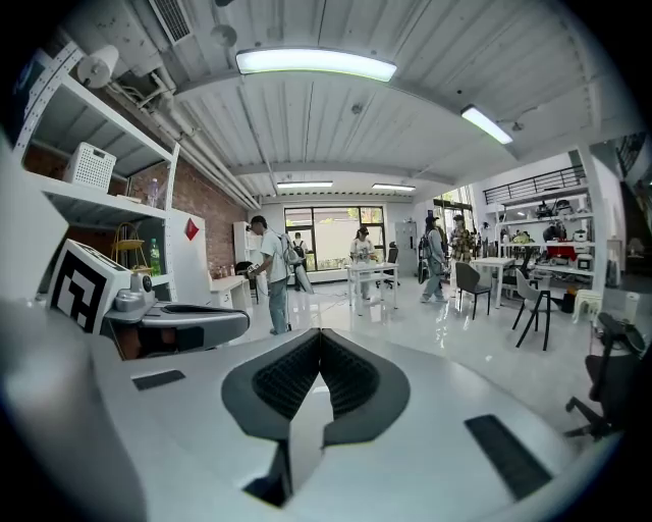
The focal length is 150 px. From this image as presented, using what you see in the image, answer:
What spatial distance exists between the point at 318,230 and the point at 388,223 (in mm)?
2322

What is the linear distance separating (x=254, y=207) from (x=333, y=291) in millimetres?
3288

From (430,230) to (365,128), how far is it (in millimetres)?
1982

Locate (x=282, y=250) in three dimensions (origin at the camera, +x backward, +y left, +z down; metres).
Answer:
(-1.816, 0.483, -0.078)

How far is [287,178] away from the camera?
3.55 m

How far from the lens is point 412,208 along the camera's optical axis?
4873 mm

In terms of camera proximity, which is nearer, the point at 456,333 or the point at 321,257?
the point at 456,333

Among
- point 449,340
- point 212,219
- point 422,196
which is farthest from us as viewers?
point 422,196

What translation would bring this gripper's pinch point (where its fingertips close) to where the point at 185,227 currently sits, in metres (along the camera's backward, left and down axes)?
(-0.950, 1.167, -0.301)

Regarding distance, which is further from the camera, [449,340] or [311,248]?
[311,248]

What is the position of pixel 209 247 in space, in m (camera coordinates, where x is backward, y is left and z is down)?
(-2.343, 1.983, -0.166)

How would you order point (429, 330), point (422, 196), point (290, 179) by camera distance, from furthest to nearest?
point (422, 196), point (290, 179), point (429, 330)

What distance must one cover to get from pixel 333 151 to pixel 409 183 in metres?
2.69

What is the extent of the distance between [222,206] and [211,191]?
511 mm

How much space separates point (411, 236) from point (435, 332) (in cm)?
403.3

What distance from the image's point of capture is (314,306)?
119.65 inches

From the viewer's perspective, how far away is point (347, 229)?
4.78 m

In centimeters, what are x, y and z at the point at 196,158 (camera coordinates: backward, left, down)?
(-158.8, 179.0, -138.8)

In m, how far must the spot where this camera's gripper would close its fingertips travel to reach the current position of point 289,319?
2.64

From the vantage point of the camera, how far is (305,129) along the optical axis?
191.4 cm

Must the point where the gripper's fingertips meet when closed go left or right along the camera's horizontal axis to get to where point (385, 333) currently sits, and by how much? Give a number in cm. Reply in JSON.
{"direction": "right", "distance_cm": 81.7}

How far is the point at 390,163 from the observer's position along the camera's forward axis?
9.635ft

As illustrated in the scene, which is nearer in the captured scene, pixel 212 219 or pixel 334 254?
pixel 212 219

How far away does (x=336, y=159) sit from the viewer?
2804 millimetres

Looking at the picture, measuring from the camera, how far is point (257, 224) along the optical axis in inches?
71.52

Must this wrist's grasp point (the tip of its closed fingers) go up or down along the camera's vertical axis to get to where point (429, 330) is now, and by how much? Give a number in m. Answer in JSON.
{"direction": "down", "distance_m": 0.911}

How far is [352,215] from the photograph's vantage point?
4.76 m
